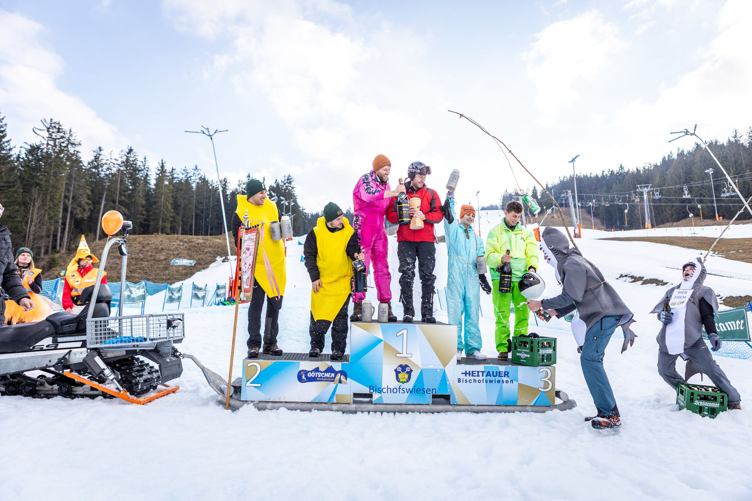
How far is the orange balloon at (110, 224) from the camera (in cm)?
384.0
